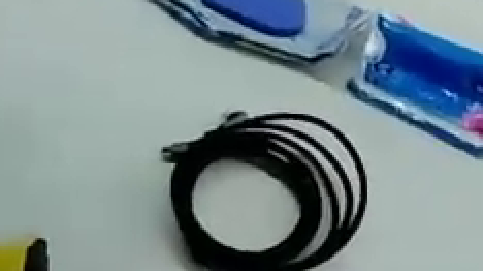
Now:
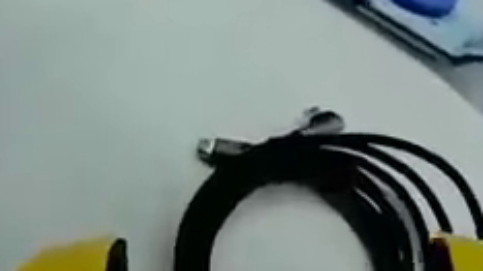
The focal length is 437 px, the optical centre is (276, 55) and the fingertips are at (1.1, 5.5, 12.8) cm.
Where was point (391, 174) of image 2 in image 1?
[289, 138]
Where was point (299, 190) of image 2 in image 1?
[231, 161]
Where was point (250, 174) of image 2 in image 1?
[199, 160]
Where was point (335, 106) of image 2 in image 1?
[239, 107]
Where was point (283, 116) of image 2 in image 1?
[209, 120]
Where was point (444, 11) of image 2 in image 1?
[298, 30]
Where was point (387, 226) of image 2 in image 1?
[295, 169]
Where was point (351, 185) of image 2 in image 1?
[266, 150]
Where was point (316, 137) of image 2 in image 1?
[234, 126]
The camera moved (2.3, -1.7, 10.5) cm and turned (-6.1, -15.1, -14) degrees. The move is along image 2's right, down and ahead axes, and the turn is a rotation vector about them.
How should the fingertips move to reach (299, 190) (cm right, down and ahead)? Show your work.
Same point in image 1: (231, 161)
Lens distortion: small
Corrected for the turn = (231, 161) rotated by (6.1, 15.1, 14) degrees = (327, 113)
Shift in y = 113 - 190 = -77 px
Pixels from centre = 113 - 55 = 58 px
Depth = (focal length · move down - pixels from centre · move ahead) / shift = (437 · (-1.7) - 58 · 10.5) / (-77) = (-742.9 - 609) / (-77) = -1351.9 / (-77) = 17.6 cm
Right of the camera ≈ 0.9 cm
Down from the camera ≈ 5.6 cm
From the fingertips = (right, down, depth) - fingertips = (0.9, 5.6, 17.6) - (1.1, 5.5, 12.8) = (-0.2, 0.1, 4.8) cm
Between the fingers? no
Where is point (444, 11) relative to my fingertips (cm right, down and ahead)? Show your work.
Same point in image 1: (298, 30)
Lens distortion: too large to triangulate
Depth ≈ 26.7 cm
Right of the camera ≈ 10.9 cm
Down from the camera ≈ -2.8 cm
From the fingertips = (right, down, depth) - fingertips = (10.9, -2.8, 26.7) - (1.1, 5.5, 12.8) = (9.8, -8.3, 13.9) cm
Between the fingers? no
